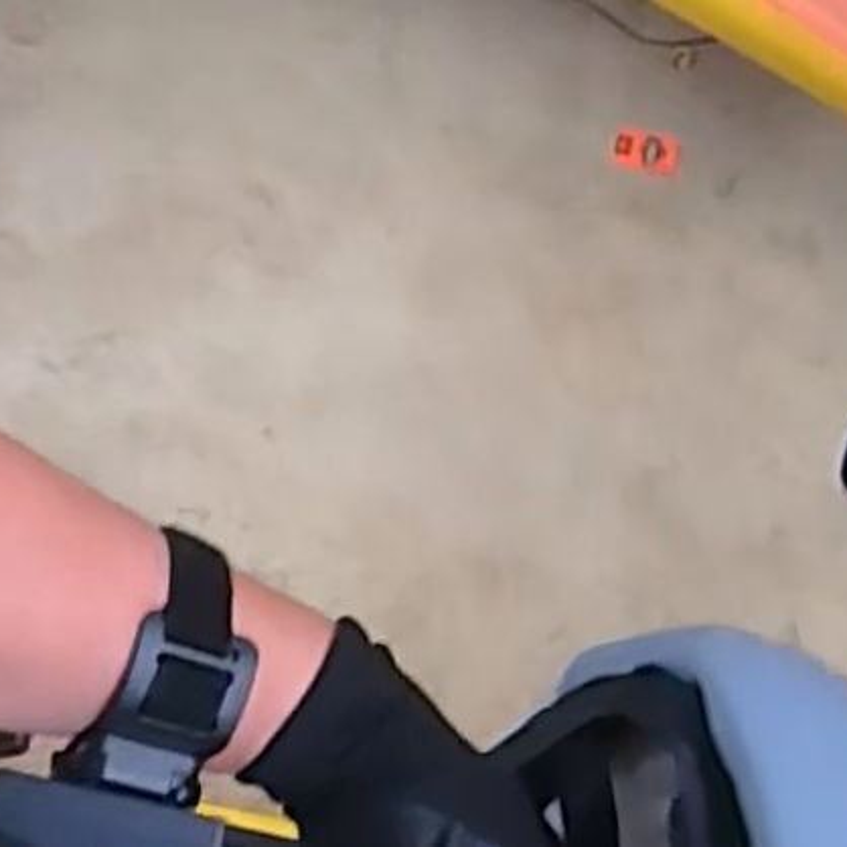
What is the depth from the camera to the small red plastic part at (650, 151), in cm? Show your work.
Opposite edges: (612, 144), (679, 158)
Physical span parallel to the image plane: about 8.0 cm
Apparent span = sqrt((679 - 612)^2 + (158 - 144)^2) = 68 px
Focal length: about 1320 px
Depth = focal length * physical span / apparent span = 1320 * 8.0 / 68 = 155.3 cm
